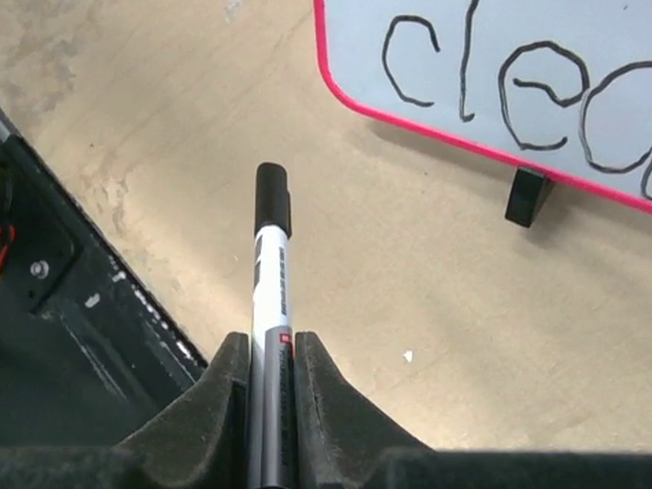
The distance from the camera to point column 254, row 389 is 12 cm.
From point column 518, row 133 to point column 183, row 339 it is 24 cm.
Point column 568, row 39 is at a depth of 24 cm.
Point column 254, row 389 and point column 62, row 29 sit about 44 cm from each other.
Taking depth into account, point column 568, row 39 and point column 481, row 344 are 15 cm apart.
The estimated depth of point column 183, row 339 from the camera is 39 cm.
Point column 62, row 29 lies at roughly 46 cm from the camera.
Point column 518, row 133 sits 28 cm from the camera.
